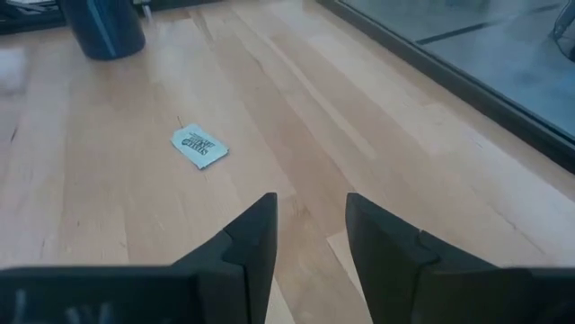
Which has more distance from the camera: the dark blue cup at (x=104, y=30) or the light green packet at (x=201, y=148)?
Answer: The dark blue cup
